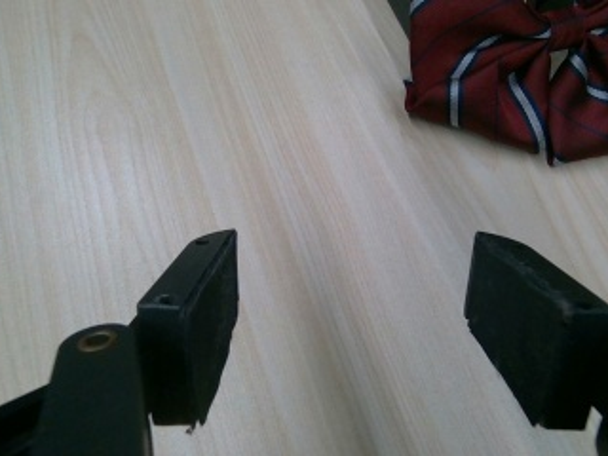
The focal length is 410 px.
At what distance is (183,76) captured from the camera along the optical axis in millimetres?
206

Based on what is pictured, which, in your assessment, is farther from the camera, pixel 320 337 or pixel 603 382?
pixel 320 337

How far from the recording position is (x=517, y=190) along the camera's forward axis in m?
0.189

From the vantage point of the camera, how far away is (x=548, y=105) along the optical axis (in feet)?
0.600

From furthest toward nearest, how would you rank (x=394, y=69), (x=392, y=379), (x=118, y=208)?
(x=394, y=69)
(x=118, y=208)
(x=392, y=379)

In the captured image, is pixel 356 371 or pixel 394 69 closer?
pixel 356 371

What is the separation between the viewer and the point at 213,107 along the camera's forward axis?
7.92 inches

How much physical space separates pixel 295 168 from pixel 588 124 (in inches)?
5.25

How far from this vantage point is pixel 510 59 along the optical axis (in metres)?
0.177

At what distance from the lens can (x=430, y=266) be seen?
179mm

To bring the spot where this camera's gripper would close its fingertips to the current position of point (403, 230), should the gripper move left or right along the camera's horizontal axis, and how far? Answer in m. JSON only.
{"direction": "right", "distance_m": 0.033}

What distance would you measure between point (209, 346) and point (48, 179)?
155 mm

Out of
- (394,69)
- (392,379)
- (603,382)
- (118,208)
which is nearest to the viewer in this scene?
(603,382)

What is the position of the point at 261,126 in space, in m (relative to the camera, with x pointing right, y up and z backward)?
(-0.020, 0.049, -0.198)

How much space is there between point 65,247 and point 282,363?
10.7cm

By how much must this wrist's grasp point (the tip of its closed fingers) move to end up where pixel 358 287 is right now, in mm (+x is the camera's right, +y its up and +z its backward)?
(12, -17, -65)

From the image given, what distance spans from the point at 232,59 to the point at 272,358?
0.146m

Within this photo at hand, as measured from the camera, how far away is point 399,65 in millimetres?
208

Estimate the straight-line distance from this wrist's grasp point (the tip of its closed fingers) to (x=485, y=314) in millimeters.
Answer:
38

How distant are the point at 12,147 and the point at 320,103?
5.78 inches

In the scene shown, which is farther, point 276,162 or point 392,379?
point 276,162

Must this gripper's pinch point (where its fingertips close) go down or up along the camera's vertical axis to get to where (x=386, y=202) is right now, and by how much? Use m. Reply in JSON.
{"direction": "up", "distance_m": 0.020}

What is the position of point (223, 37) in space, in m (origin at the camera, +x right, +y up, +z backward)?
(-0.041, 0.098, -0.213)

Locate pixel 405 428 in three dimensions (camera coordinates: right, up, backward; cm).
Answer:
(4.0, -7.9, -16.1)

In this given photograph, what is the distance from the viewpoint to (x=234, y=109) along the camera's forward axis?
20.1 cm

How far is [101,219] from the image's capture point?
0.185 metres

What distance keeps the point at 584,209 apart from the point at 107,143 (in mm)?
225
